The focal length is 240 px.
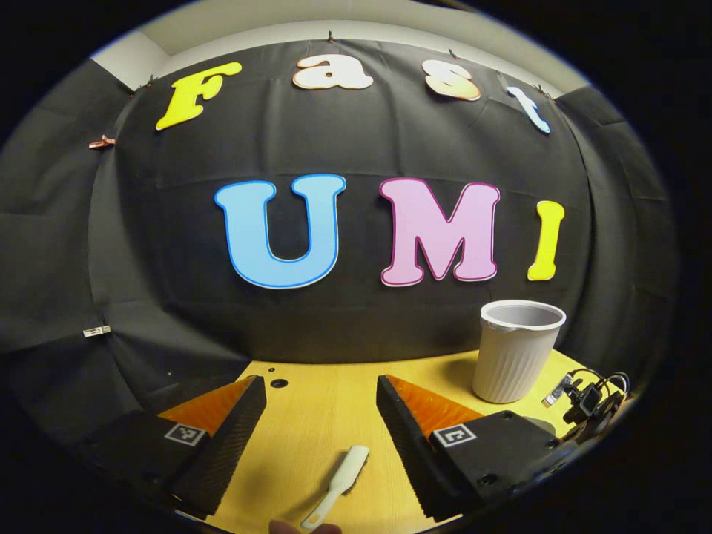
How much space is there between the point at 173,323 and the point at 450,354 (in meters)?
0.88

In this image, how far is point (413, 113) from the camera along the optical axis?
50.5cm

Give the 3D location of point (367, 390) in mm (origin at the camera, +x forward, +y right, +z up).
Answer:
(553, 43, -370)

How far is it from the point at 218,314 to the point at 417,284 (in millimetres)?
524

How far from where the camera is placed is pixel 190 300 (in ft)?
1.73

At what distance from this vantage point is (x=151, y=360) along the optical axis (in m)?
0.48

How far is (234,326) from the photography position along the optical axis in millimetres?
557

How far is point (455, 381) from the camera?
1.847 ft

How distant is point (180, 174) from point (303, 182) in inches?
13.86

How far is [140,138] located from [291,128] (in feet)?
1.80

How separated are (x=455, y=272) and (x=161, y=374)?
959mm

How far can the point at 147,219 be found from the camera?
475 mm

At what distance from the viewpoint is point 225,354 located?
58.5cm

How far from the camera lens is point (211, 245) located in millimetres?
501

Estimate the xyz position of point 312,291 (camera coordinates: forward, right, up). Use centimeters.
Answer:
(55.2, -10.2, -6.5)

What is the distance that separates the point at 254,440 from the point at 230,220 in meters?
0.57

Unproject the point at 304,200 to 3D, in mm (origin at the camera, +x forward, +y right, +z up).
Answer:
(503, -112, 170)

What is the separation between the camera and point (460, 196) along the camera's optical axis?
0.54 metres
